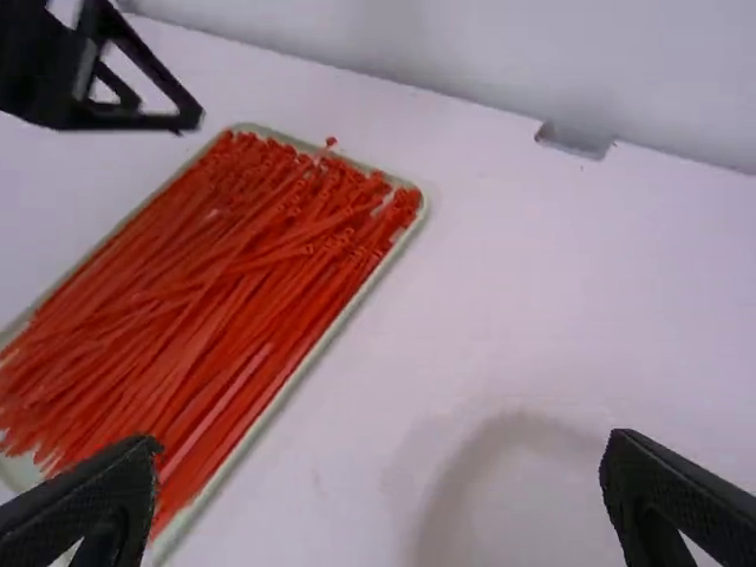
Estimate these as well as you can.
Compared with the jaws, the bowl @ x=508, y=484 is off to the right.
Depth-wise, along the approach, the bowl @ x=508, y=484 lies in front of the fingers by 0.130 metres.
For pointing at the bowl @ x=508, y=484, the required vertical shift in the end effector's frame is down.
